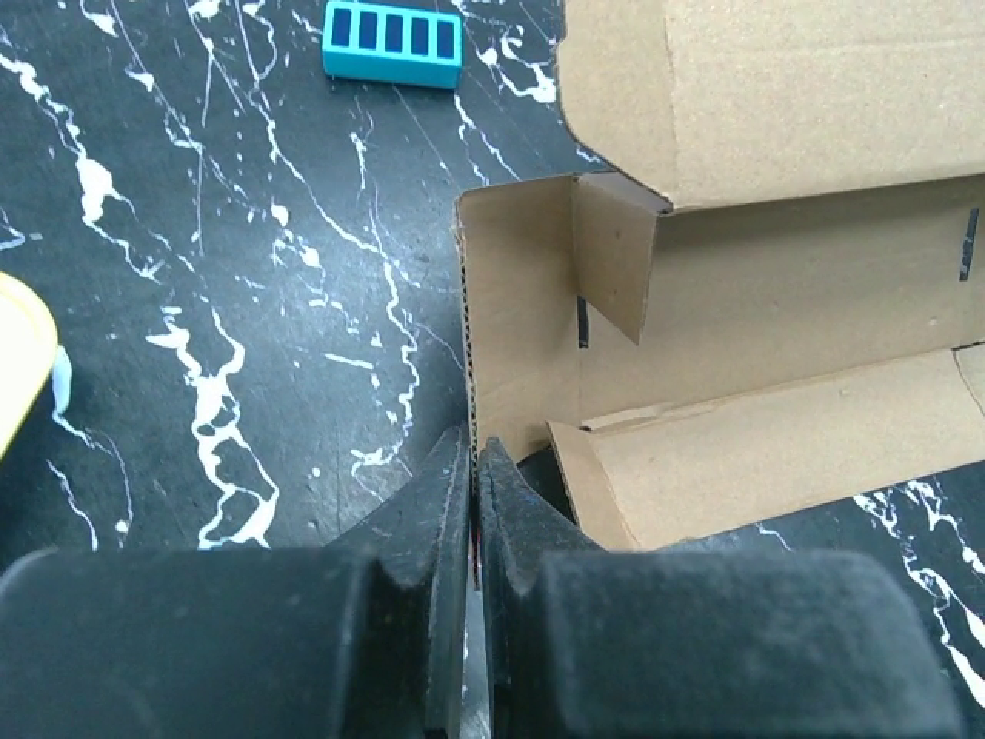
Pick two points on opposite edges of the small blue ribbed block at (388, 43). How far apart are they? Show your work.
True size ≈ 5.7 cm
Endpoints: (324, 36), (460, 52)
Apparent size = √((460 − 324)² + (52 − 36)²) = 137 px
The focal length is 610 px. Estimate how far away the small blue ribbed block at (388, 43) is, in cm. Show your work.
Depth = focal length × true size ÷ apparent size = 610 × 5.7 ÷ 137 = 25.4 cm
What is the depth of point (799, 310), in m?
0.235
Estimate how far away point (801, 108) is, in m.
0.132
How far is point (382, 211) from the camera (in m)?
0.240
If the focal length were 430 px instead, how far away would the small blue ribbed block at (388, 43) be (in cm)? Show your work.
Depth = focal length × true size ÷ apparent size = 430 × 5.7 ÷ 137 = 17.9 cm
